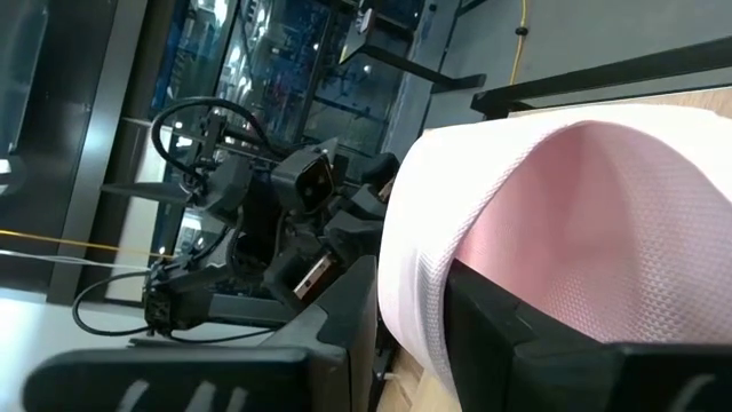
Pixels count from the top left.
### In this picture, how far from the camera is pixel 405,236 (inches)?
Depth: 4.1 inches.

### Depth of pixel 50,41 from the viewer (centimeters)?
Roughly 281.3 centimeters from the viewpoint.

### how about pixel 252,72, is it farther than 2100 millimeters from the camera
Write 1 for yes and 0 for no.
1

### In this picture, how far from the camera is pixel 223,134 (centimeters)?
Maybe 129.3 centimeters.

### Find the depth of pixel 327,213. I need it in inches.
It's about 12.9 inches away.

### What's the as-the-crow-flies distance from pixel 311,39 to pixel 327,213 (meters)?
3.524 meters or so.

